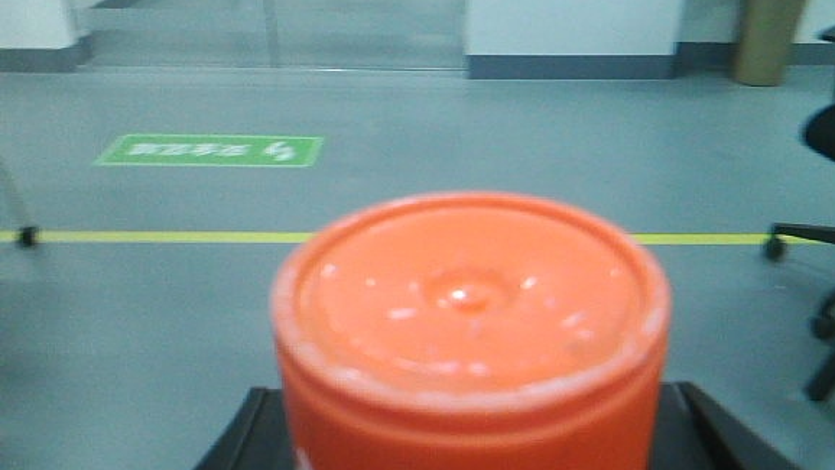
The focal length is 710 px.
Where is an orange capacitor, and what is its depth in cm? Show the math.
Pixel: (473, 337)
Opposite edges: (285, 400), (656, 400)
Size in the image = 656 - 285 = 371 px
Actual size ≈ 4.2 cm
Distance from the camera = focal length × actual size / size in the image = 710 × 4.2 / 371 = 8.0 cm
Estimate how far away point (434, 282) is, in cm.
8.7
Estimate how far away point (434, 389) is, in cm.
7.2
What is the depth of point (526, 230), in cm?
9.3
